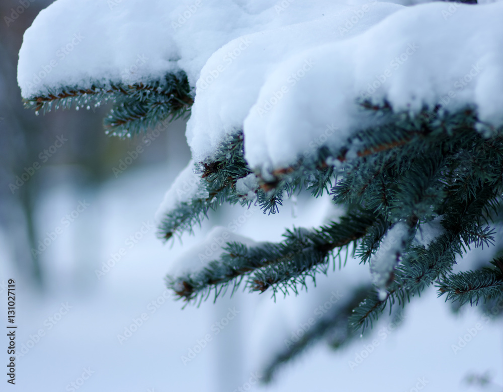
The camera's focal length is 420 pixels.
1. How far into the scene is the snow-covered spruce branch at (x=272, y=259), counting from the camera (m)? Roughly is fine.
0.35
